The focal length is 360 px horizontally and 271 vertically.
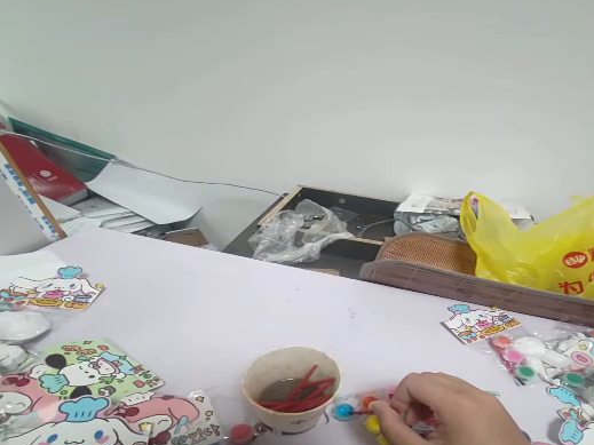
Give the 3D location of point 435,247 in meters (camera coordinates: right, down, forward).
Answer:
(0.271, 0.062, 0.674)

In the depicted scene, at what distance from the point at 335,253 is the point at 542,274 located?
37.5 centimetres

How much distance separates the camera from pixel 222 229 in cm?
130.2

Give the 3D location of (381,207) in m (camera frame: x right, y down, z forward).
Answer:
(0.233, -0.053, 0.982)

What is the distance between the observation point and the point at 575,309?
0.39 m

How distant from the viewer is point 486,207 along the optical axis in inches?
23.20

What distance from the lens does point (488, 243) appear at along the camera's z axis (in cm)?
56.7

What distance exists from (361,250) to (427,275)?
0.922 feet

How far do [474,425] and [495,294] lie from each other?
286 mm

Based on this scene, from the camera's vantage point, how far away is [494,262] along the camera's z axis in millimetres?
536

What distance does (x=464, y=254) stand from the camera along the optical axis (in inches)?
25.79

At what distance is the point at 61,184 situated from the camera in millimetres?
1154

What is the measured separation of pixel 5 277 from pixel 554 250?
748mm

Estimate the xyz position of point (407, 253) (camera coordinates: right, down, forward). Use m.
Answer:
(0.217, 0.077, 0.682)

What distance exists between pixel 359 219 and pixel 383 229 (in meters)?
0.09

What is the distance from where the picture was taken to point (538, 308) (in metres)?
0.41

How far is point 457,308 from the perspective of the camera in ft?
1.43
